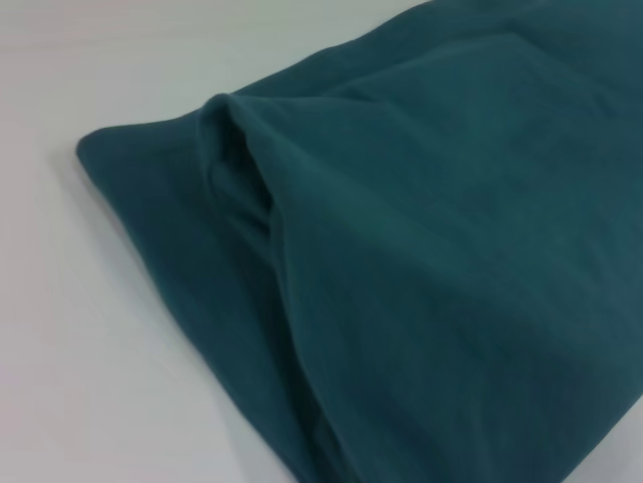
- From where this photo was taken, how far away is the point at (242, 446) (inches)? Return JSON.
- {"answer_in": 8.5}
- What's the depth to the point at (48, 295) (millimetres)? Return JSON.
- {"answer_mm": 239}
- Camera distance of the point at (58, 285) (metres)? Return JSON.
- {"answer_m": 0.243}
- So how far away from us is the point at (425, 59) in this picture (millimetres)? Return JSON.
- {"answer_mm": 349}
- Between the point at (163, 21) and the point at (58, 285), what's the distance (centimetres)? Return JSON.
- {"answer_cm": 18.6}
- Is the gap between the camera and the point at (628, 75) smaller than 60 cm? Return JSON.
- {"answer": true}
